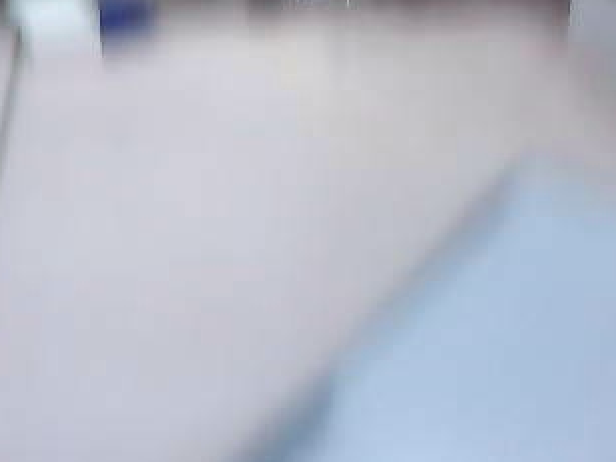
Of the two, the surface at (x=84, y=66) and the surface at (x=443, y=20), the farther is the surface at (x=443, y=20).
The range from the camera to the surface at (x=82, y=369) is 0.296 m.
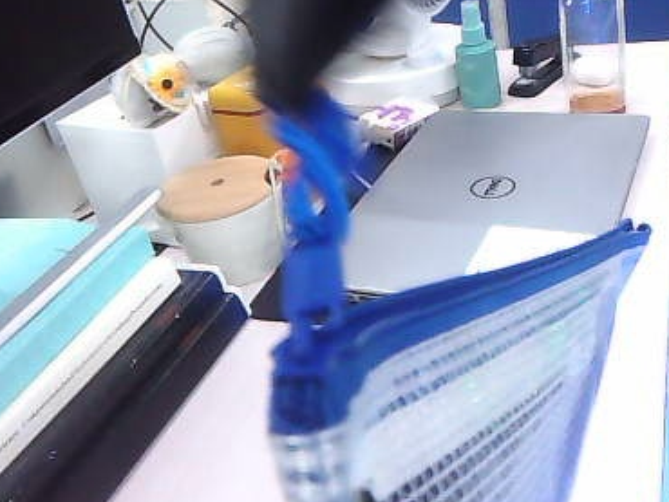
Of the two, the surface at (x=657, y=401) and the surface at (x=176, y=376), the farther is the surface at (x=176, y=376).
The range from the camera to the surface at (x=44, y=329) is 0.533 m.
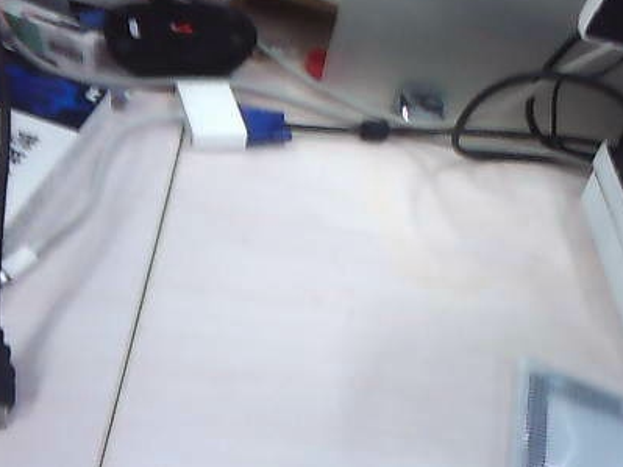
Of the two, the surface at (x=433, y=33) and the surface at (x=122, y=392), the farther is the surface at (x=433, y=33).
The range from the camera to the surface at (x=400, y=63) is 0.570 m.
